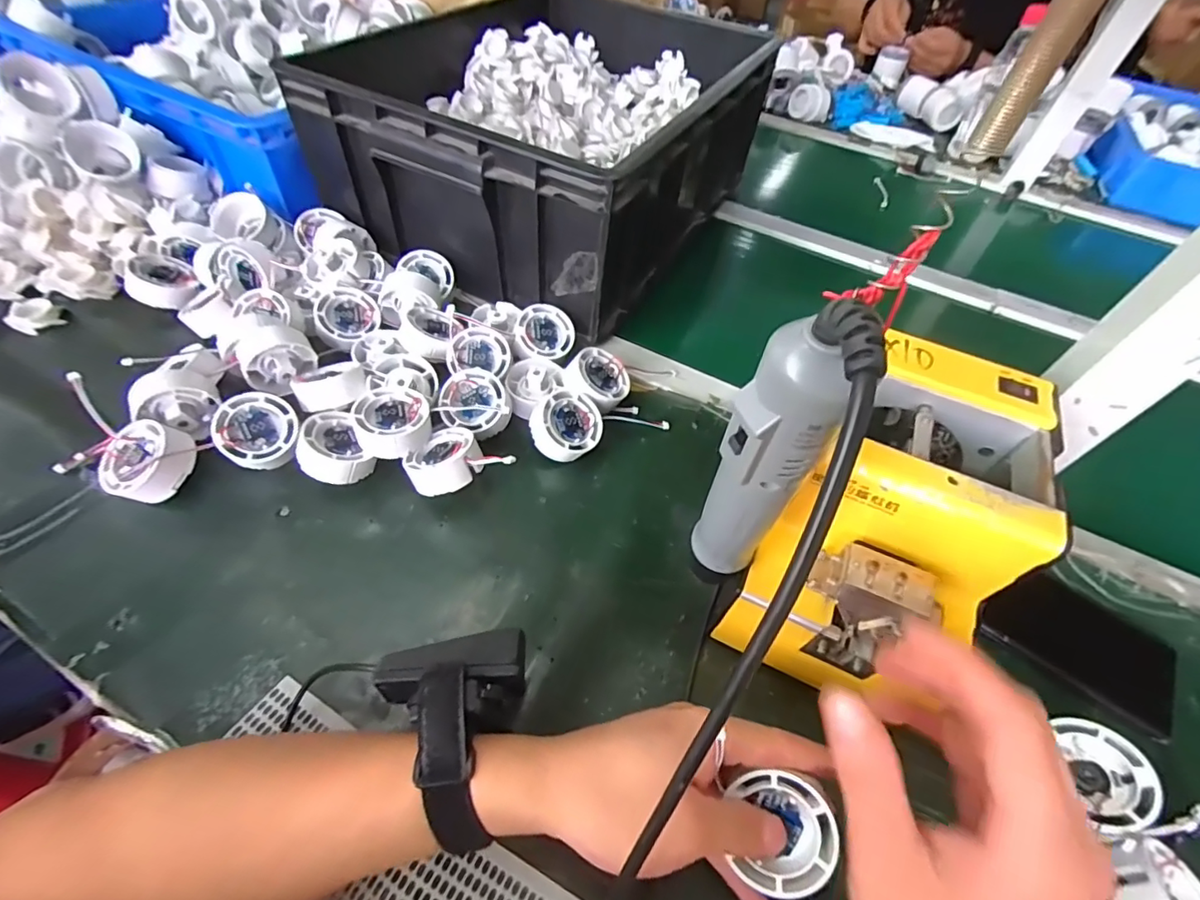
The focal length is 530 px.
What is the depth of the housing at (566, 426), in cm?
43.0
